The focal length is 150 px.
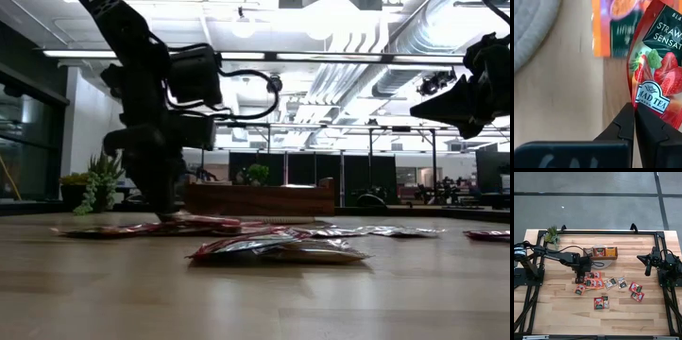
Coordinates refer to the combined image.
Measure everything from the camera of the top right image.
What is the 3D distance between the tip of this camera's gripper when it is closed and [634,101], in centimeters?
1.4

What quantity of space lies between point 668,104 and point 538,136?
0.09 metres

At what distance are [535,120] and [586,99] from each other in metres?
0.04

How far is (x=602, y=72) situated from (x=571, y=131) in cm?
4.5

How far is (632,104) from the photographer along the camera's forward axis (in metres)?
0.10

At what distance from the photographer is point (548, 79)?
104mm

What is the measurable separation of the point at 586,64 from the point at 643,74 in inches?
1.47

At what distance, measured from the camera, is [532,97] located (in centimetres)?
10.6

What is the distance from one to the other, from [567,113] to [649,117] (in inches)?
2.15

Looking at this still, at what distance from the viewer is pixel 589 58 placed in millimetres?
101

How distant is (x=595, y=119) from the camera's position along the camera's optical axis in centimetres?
10.5

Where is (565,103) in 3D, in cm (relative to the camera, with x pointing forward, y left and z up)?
(10.5, 2.1, -1.3)

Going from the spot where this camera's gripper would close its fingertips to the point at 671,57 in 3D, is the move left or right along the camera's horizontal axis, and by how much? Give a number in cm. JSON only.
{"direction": "right", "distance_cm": 1.9}

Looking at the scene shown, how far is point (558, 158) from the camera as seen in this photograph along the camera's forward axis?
1.47 inches

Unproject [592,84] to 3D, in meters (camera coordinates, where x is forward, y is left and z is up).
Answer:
(0.103, 0.003, 0.000)

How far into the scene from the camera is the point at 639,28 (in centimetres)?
9.3

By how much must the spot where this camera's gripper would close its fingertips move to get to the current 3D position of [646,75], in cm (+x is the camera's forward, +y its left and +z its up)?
(-1.2, -0.3, 2.5)

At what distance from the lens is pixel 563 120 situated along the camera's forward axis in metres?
0.11

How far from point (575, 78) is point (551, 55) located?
0.02 metres

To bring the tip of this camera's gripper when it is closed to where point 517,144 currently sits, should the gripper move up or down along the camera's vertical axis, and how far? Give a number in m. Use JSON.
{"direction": "down", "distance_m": 0.021}

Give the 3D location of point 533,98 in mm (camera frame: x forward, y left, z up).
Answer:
(106, 41, -10)

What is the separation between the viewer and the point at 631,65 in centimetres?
9.7
